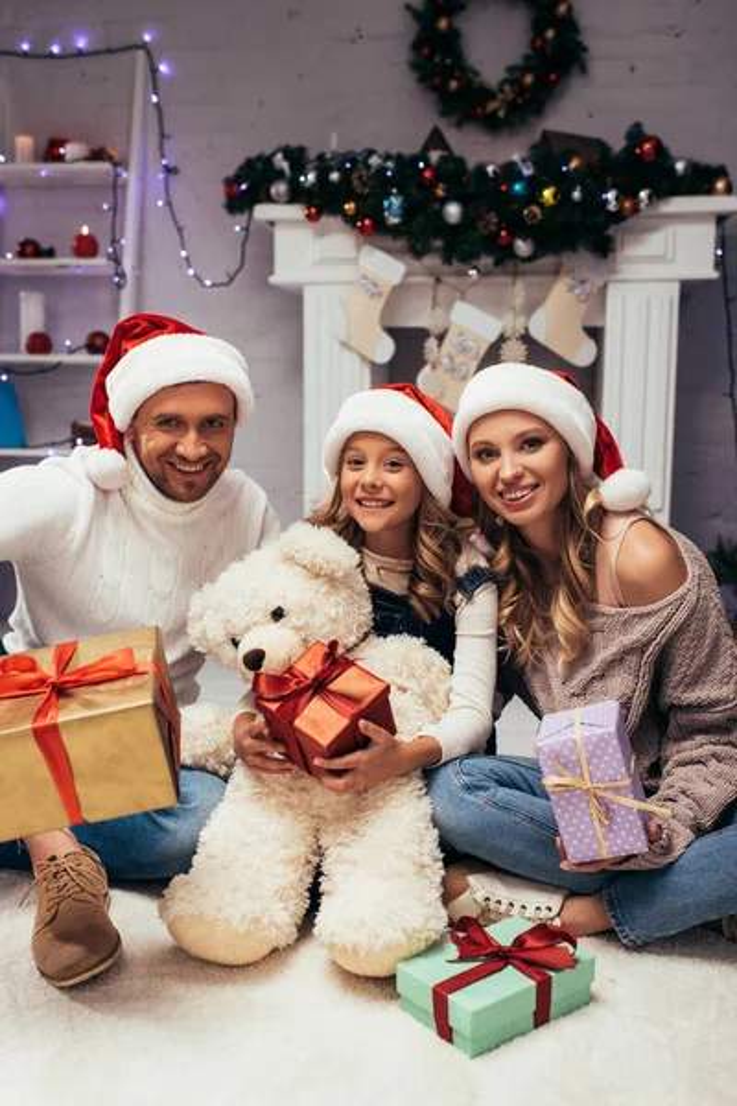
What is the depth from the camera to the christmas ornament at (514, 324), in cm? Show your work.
Edges: (515, 276), (515, 362)
Physical size across the view ~ 29.1 cm
Size in the image = 362 - 276 = 86 px
Focal length ~ 1030 px
Distance = focal length * physical size / size in the image = 1030 * 29.1 / 86 = 348.5 cm
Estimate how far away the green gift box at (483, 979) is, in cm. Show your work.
Edges: (395, 985), (593, 985)
Physical size across the view ~ 26.9 cm
Size in the image = 593 - 395 = 198 px
Distance = focal length * physical size / size in the image = 1030 * 26.9 / 198 = 139.9 cm
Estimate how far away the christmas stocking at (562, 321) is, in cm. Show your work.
Edges: (565, 263), (565, 361)
Physical size across the view ~ 32.7 cm
Size in the image = 361 - 263 = 98 px
Distance = focal length * physical size / size in the image = 1030 * 32.7 / 98 = 343.7 cm
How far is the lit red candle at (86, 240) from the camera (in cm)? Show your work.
Edges: (84, 225), (84, 259)
Physical size across the view ~ 12.2 cm
Size in the image = 259 - 225 = 34 px
Distance = focal length * physical size / size in the image = 1030 * 12.2 / 34 = 369.6 cm
